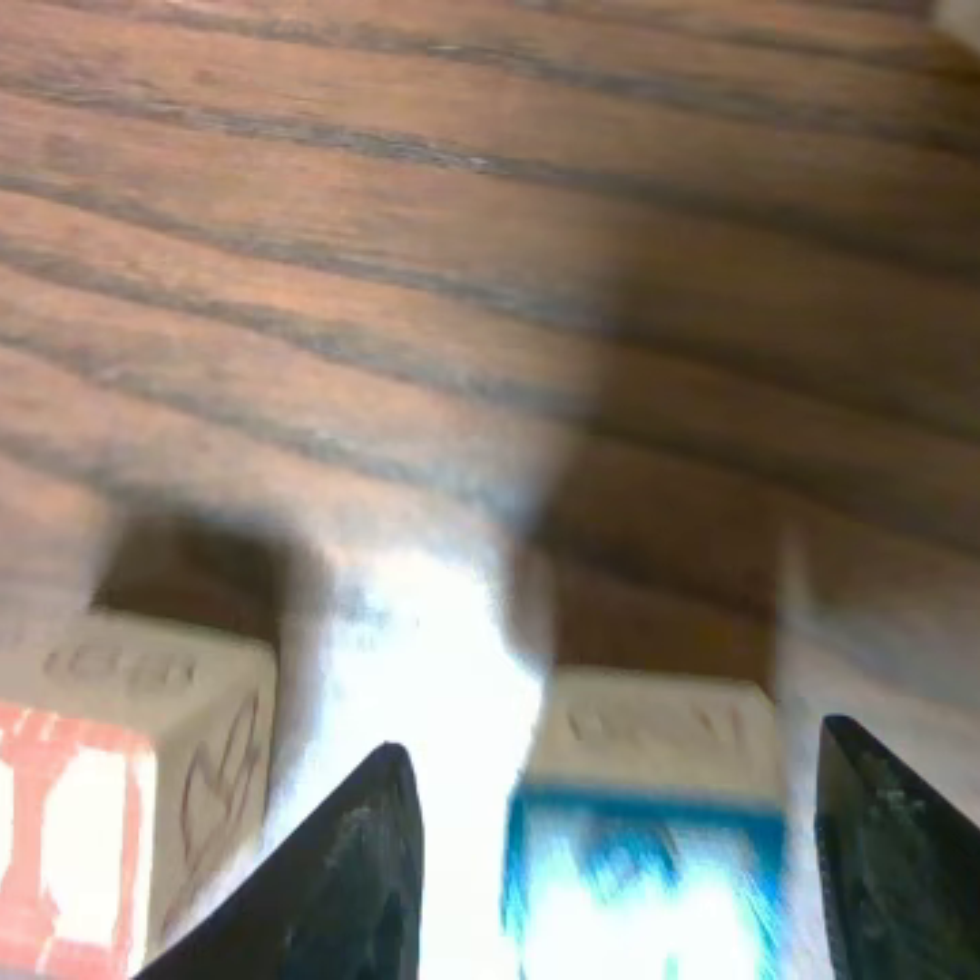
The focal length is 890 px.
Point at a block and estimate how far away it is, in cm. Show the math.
Position in the image: (646, 801)
Edge pixels: (510, 820), (782, 835)
Apparent size = sqrt((782 - 510)^2 + (835 - 820)^2) = 272 px
Real size ≈ 2.7 cm
Distance = focal length * real size / apparent size = 890 * 2.7 / 272 = 8.8 cm
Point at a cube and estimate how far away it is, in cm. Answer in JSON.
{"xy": [85, 752], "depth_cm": 9.5}
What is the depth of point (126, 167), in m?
0.12
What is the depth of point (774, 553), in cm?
11.4
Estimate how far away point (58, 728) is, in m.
0.10
